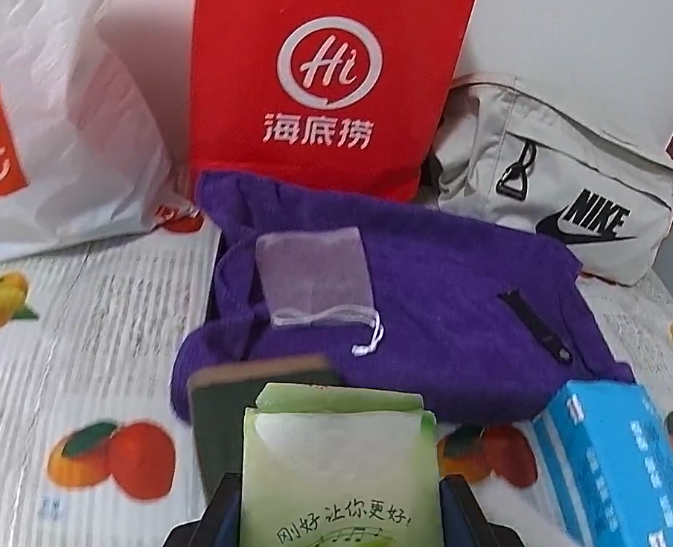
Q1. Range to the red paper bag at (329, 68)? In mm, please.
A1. approximately 362 millimeters

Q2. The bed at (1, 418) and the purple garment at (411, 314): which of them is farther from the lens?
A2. the purple garment

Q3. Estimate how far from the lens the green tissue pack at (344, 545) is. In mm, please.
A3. approximately 89 millimeters

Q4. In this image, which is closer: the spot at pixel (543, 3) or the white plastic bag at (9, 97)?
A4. the white plastic bag at (9, 97)

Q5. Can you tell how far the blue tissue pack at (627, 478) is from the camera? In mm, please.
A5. approximately 223 millimeters

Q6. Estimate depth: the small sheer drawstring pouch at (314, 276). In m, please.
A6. approximately 0.360 meters

